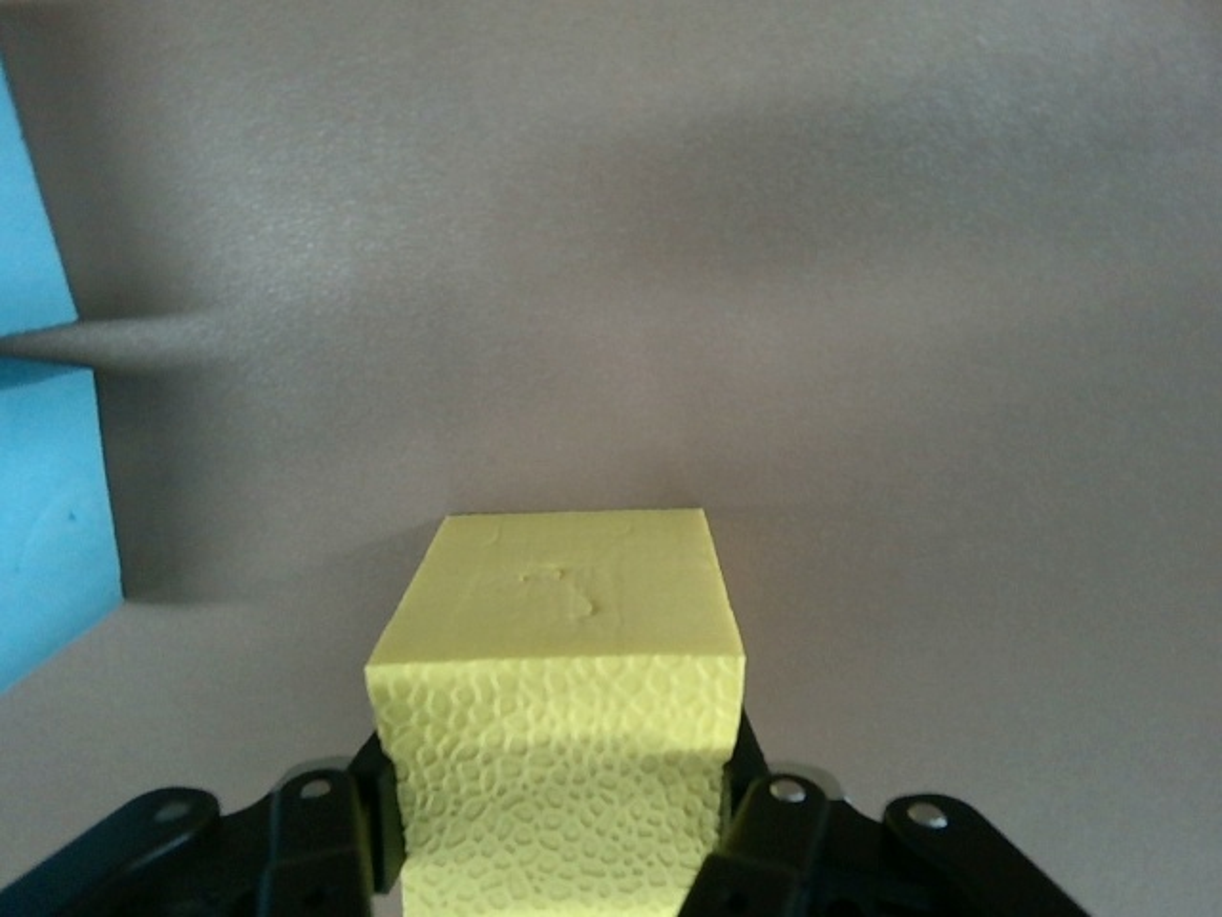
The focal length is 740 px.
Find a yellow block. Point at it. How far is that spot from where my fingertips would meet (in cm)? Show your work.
Where the fingertips would meet: pixel (570, 746), depth ≈ 16.4 cm
Yellow block: pixel (554, 673), depth ≈ 11.9 cm
Ahead = object depth - fingertip depth = 11.9 - 16.4 = -4.5 cm
Right of the fingertips ≈ 0.0 cm
Down from the fingertips ≈ -2.9 cm
Straight-line distance = √(ahead² + right² + down²) = √((-4.5)² + 0.0² + (-2.9)²) = 5.4 cm
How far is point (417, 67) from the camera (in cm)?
14.4
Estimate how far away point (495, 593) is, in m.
0.138
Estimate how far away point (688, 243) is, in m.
0.154
